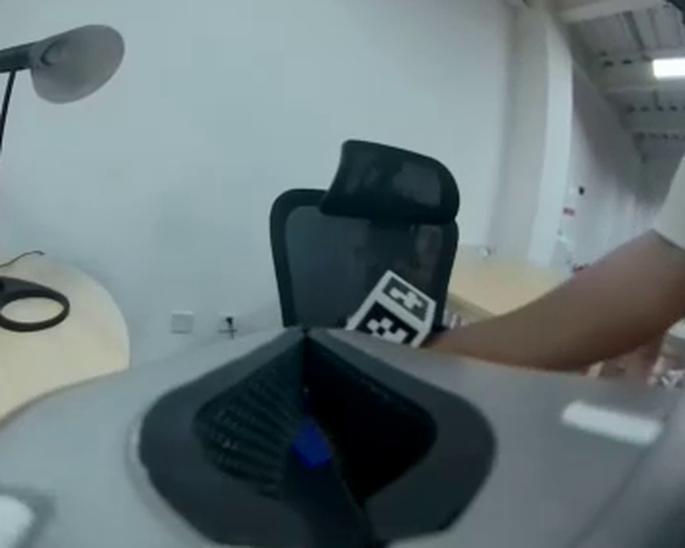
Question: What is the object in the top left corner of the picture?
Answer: It looks like the head of a desk lamp.

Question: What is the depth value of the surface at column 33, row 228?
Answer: 64.3 centimeters.

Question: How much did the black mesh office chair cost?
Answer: The photo can't tell us what the chair cost.

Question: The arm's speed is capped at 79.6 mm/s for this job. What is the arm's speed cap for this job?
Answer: 79.6 mm/s

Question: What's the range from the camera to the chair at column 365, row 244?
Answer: 59.6 centimeters.

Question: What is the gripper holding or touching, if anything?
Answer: Nothing that can be seen

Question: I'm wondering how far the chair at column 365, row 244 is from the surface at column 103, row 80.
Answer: 53.7 centimeters.

